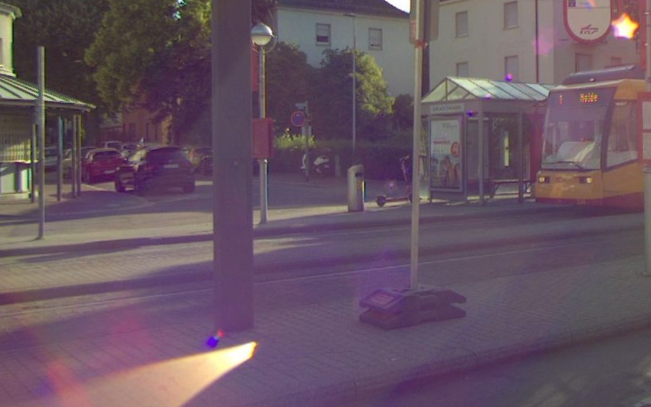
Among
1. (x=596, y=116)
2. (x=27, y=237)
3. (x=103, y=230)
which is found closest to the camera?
(x=27, y=237)

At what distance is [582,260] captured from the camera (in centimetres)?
1003

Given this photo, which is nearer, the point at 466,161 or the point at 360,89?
the point at 466,161

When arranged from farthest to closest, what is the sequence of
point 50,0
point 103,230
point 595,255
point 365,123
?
point 50,0, point 365,123, point 103,230, point 595,255

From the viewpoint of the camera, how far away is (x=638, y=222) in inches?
541

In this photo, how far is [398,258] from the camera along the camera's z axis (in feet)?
34.3

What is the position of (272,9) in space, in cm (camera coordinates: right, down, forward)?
(-356, -1283, 5405)

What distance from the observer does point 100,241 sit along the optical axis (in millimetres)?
12733

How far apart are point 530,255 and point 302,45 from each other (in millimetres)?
45378

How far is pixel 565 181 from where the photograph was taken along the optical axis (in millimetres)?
16475

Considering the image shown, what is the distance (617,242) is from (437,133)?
9.05 m

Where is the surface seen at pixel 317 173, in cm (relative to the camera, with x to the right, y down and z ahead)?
(-31, -132, 3671)

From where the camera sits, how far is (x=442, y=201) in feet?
65.4

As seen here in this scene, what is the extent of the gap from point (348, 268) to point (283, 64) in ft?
132

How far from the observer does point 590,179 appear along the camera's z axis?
52.7 feet

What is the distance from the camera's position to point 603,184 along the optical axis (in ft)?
52.5

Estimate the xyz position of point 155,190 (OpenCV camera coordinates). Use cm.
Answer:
(-591, -49, 2884)

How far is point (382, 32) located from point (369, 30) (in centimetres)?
111

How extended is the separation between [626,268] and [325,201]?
13655 mm

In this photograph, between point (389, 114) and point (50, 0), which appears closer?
point (389, 114)

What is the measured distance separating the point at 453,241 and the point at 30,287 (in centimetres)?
562

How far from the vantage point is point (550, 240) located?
11.9 m

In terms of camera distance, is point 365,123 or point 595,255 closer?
point 595,255
